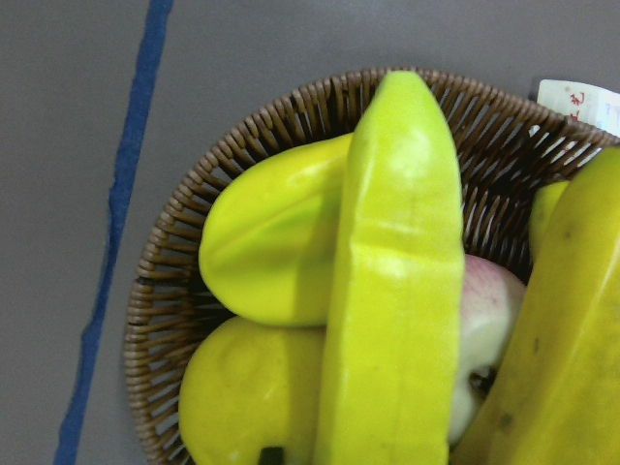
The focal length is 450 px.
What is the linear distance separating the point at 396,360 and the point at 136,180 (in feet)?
0.493

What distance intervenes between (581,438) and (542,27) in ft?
0.657

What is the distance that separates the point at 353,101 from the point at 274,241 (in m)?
0.070

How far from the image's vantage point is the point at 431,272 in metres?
0.119

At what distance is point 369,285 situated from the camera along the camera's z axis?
0.116 m

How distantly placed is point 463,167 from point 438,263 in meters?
0.114

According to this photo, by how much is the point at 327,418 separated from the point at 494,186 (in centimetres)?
15.4

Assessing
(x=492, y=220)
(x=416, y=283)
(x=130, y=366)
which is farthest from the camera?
(x=492, y=220)

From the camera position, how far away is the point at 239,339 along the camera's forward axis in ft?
0.540

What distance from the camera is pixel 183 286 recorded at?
188mm

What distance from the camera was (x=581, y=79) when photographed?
239mm

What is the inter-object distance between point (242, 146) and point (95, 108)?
0.080 meters

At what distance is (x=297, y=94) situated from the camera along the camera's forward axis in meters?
0.174

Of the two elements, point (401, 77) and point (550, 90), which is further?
point (550, 90)

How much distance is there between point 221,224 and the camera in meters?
0.162

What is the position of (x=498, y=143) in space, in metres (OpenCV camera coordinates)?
(0.085, -0.040, 0.203)

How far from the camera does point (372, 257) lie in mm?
117

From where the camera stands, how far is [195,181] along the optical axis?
172mm

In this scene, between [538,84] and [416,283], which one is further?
[538,84]

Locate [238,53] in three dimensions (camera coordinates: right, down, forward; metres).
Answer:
(-0.034, -0.083, 0.211)

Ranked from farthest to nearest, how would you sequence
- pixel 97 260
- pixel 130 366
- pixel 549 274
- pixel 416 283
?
1. pixel 97 260
2. pixel 130 366
3. pixel 549 274
4. pixel 416 283

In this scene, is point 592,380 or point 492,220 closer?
point 592,380

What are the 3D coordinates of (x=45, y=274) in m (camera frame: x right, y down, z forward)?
(-0.123, 0.020, 0.208)
